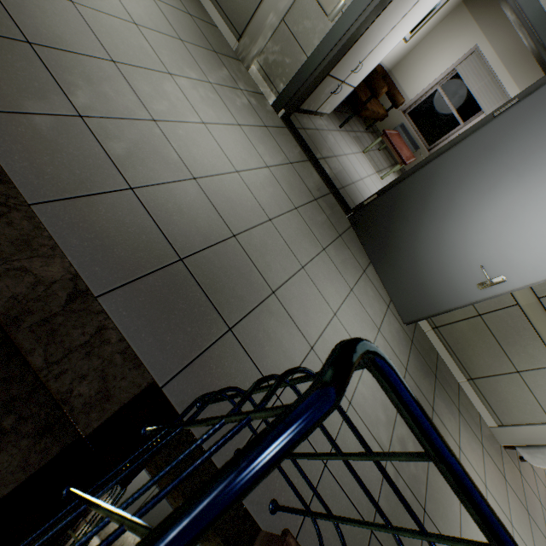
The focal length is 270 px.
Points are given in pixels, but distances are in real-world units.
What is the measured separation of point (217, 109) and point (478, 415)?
4.76 metres

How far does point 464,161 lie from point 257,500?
3.14 meters

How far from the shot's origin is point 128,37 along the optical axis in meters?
2.17

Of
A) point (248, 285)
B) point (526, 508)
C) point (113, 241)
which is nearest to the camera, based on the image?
point (113, 241)

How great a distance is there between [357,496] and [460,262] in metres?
2.26

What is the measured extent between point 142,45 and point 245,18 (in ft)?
5.58

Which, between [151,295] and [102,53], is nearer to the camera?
[151,295]

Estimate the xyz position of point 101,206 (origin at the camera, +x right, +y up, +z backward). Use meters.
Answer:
(-0.89, 0.34, -1.42)

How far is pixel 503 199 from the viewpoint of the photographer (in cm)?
245

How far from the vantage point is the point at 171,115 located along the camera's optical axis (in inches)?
82.8

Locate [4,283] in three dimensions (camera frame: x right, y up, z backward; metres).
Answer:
(-1.02, -0.04, -1.04)

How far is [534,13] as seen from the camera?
214 cm

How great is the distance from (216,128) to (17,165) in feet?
5.18

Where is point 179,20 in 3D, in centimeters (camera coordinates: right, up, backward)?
(-98, 265, -286)

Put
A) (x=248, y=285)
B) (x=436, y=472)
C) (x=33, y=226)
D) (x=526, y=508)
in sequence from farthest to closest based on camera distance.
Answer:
(x=526, y=508)
(x=436, y=472)
(x=248, y=285)
(x=33, y=226)

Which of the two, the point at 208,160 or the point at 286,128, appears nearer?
the point at 208,160

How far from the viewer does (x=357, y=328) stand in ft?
8.31

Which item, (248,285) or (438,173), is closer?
(248,285)

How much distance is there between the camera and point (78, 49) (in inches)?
70.2

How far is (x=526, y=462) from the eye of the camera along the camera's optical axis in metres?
3.99

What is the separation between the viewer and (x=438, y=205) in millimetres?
2787

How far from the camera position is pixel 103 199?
1448mm

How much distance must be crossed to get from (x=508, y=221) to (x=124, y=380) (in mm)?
3172
